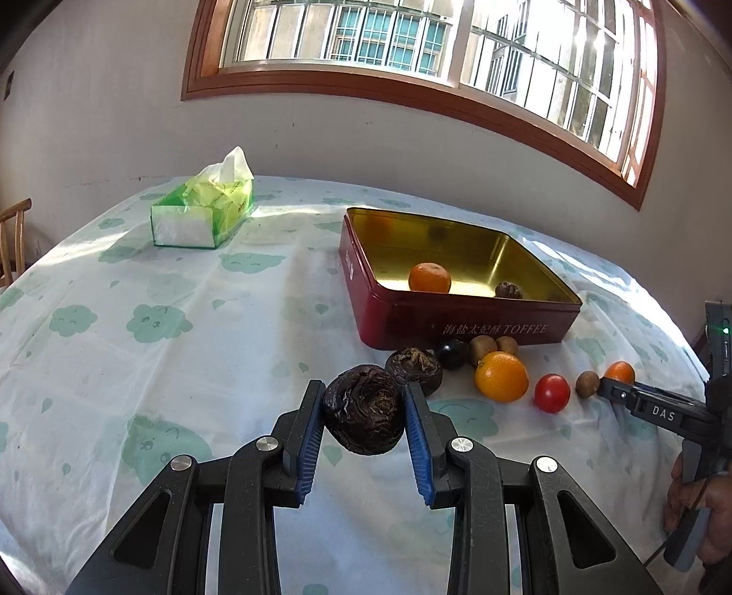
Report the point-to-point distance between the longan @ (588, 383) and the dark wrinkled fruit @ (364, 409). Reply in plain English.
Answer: I'd say 0.220 m.
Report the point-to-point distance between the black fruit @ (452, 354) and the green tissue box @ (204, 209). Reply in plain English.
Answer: I'd say 0.285 m.
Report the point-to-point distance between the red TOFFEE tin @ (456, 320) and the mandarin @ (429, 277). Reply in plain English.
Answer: I'd say 0.064 m.
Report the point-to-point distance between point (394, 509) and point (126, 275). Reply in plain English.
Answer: I'd say 0.315 m.
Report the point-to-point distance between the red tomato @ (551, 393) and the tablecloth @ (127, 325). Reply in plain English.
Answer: I'd say 0.335 m.
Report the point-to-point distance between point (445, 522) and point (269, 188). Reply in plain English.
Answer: I'd say 0.575 m.
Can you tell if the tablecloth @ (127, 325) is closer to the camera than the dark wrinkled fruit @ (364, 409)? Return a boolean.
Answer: False
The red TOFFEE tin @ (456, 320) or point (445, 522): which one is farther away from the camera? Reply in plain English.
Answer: The farther one is the red TOFFEE tin @ (456, 320).
